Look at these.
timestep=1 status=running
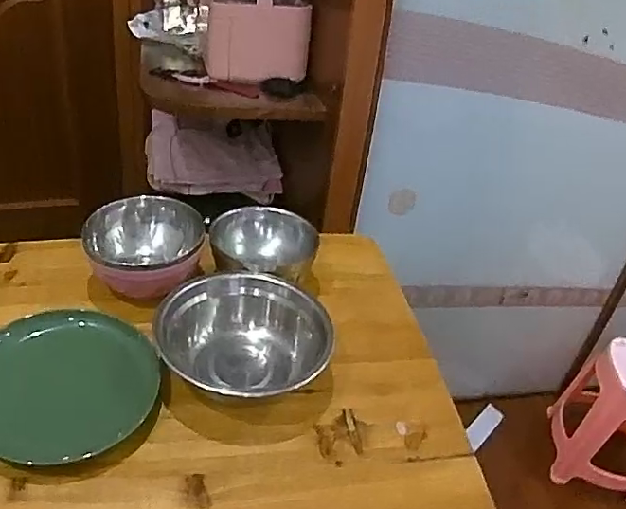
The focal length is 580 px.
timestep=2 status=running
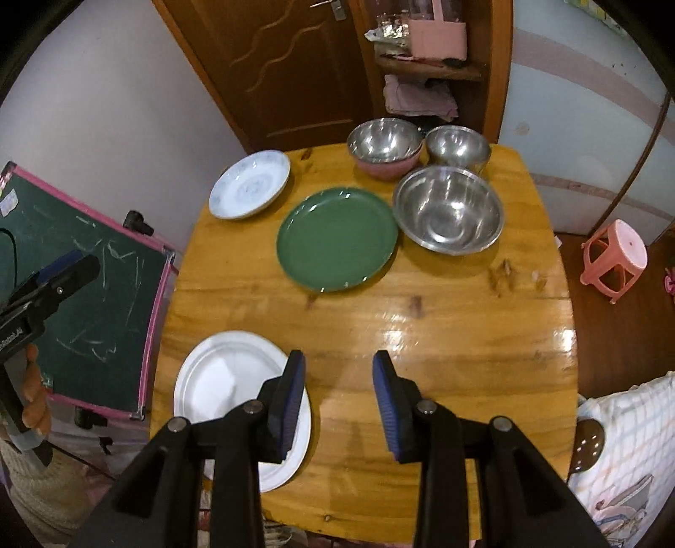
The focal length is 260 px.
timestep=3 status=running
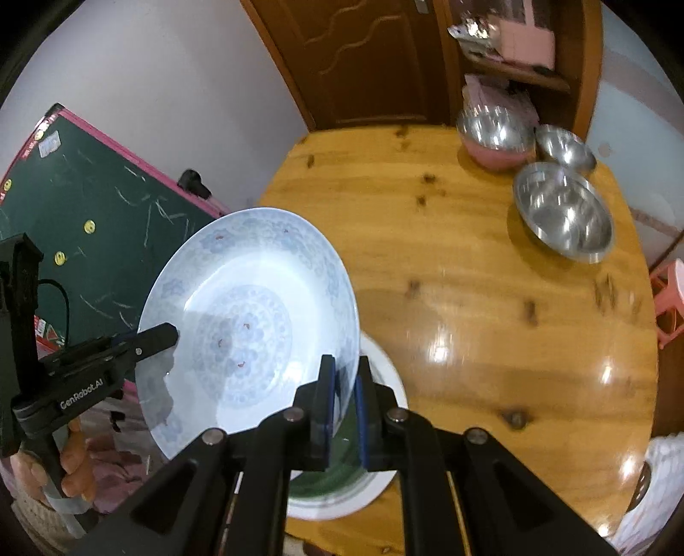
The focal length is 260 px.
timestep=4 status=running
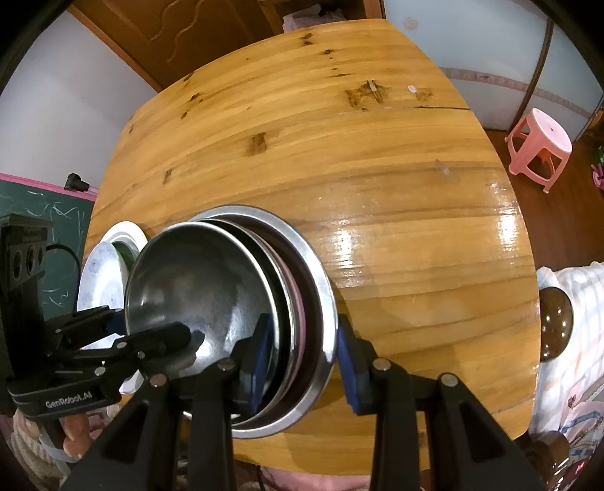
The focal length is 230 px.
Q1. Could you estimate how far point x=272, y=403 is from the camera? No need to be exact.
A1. 4 in

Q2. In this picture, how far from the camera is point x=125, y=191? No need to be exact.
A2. 11 in

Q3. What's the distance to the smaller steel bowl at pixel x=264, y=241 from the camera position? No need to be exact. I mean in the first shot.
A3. 24 in

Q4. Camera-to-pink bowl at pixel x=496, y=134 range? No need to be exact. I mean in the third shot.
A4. 11 in

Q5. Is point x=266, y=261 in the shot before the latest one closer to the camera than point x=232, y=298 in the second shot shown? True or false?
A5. True

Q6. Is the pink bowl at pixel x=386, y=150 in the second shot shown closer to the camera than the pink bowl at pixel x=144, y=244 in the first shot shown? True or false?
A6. True

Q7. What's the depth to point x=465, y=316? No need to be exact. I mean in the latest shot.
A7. 5 in

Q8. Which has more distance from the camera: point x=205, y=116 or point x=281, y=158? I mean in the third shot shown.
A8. Point x=281, y=158

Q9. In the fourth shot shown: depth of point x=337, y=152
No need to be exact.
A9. 7 in

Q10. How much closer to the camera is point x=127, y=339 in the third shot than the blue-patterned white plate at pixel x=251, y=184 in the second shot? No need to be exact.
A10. 13 in

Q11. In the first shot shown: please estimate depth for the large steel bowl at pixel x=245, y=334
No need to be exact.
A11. 20 in

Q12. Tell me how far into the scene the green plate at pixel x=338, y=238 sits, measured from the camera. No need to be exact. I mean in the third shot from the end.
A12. 14 in

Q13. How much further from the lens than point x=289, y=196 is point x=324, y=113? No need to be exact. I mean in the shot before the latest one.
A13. 34 in

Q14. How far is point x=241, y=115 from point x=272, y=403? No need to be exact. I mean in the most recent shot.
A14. 11 in

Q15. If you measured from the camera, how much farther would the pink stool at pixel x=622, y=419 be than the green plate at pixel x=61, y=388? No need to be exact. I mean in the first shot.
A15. 27 in

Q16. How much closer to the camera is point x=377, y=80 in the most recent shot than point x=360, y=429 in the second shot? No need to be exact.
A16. 3 in

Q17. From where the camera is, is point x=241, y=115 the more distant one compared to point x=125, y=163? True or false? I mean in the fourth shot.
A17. False

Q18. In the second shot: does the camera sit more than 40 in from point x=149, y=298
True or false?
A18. False

